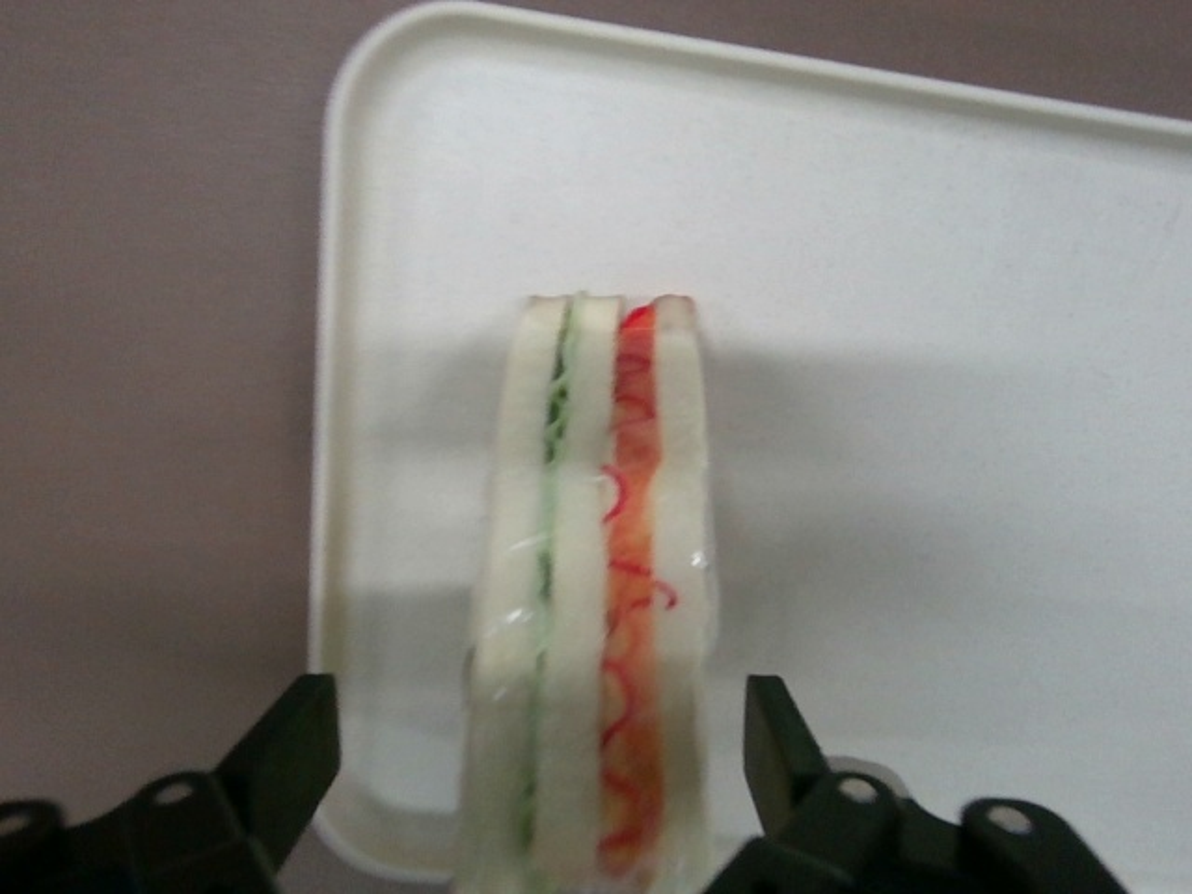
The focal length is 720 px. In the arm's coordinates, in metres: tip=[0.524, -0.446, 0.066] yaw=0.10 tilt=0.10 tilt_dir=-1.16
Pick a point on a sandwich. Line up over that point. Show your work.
Sandwich: at (598, 598)
Spot straight below the gripper: (547, 688)
Offset right in the picture ≈ 0.012 m
Offset up in the picture ≈ 0.026 m
Picture right, in the arm's axes = (cos(yaw), sin(yaw)) = (cos(0.10), sin(0.10)) = (0.995, 0.100)
Picture up, in the arm's axes = (-sin(yaw), cos(yaw)) = (-0.100, 0.995)
Move = offset right · picture right + offset up · picture up = 0.012 · (0.995, 0.100) + 0.026 · (-0.100, 0.995) = (0.009, 0.027) m
New position = tip + move = (0.524, -0.446) + (0.009, 0.027) = (0.533, -0.419) m
Length of the move = √(0.009² + 0.027²) = 0.028 m
Lined up to begin with (within 0.02 m)? 0.028 ≥ 0.02, so no
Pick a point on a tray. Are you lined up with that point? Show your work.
Tray: at (932, 280)
Spot straight below the gripper: (547, 688)
Offset right in the picture ≈ 0.112 m
Offset up in the picture ≈ 0.087 m
Picture right, in the arm's axes = (cos(yaw), sin(yaw)) = (cos(0.10), sin(0.10)) = (0.995, 0.100)
Picture up, in the arm's axes = (-sin(yaw), cos(yaw)) = (-0.100, 0.995)
Move = offset right · picture right + offset up · picture up = 0.112 · (0.995, 0.100) + 0.087 · (-0.100, 0.995) = (0.103, 0.098) m
New position = tip + move = (0.524, -0.446) + (0.103, 0.098) = (0.627, -0.348) m
Length of the move = √(0.103² + 0.098²) = 0.142 m
Lined up (within 0.02 m)? 0.142 ≥ 0.02, so no
